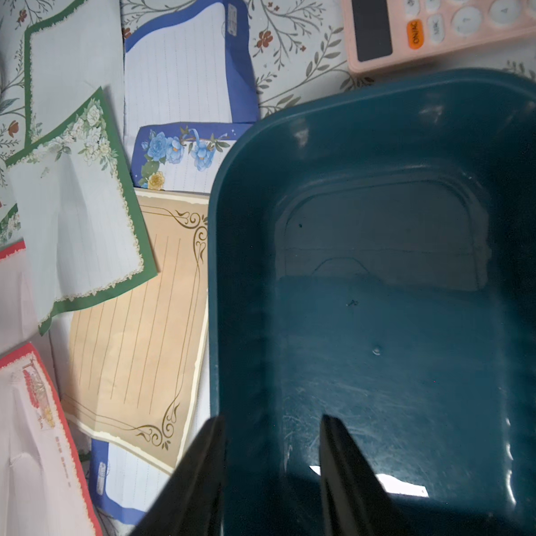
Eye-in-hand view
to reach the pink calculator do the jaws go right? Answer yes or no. Yes.
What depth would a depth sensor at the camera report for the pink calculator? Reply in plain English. 18.6 centimeters.
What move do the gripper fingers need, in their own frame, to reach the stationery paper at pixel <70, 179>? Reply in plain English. The fingertips need to go 18.9 centimeters left, 2.9 centimeters up and 21.1 centimeters forward.
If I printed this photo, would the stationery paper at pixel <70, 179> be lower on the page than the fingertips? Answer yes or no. No.
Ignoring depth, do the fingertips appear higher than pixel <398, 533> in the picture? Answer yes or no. Yes.
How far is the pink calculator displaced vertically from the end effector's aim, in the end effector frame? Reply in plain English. It's 12.4 centimeters up.
